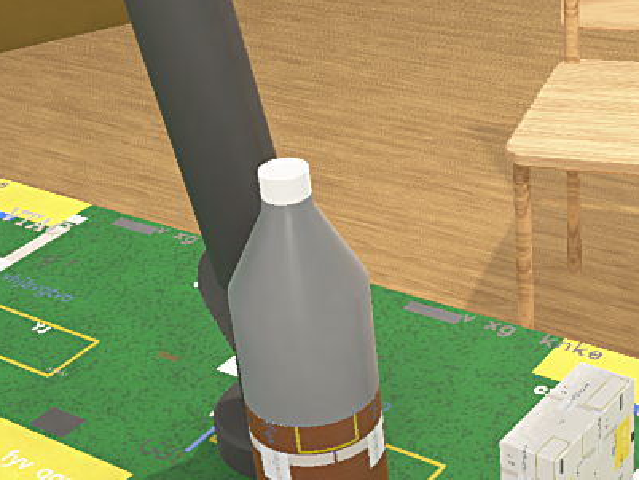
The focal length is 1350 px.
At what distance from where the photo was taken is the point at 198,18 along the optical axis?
869 mm

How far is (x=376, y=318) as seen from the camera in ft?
4.027

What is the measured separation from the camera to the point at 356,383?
83.2cm

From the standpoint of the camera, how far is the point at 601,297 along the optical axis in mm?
2673

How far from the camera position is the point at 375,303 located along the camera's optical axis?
49.19 inches

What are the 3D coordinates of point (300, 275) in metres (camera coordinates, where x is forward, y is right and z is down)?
(0.796, -0.011, 0.021)

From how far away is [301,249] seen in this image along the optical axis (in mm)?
796

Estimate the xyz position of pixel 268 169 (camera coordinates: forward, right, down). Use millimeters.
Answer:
(798, -30, -41)

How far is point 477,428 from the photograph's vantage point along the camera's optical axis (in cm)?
106.8

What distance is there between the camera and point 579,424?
0.784 metres

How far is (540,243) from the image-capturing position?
2.889 m

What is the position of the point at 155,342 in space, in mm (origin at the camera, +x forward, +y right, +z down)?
(1231, -149, 93)
